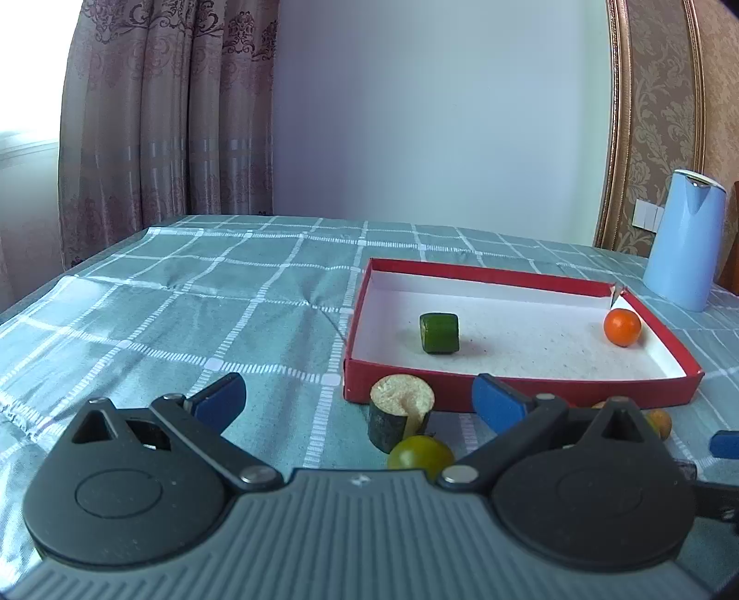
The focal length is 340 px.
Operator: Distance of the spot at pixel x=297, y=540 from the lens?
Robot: 43 mm
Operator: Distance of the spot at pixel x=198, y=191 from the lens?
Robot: 937 mm
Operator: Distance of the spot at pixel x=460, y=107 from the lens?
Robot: 994 mm
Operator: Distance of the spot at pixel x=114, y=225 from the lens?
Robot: 728 mm
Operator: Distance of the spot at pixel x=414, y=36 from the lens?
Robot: 937 mm
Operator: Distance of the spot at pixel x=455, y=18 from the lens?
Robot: 865 mm
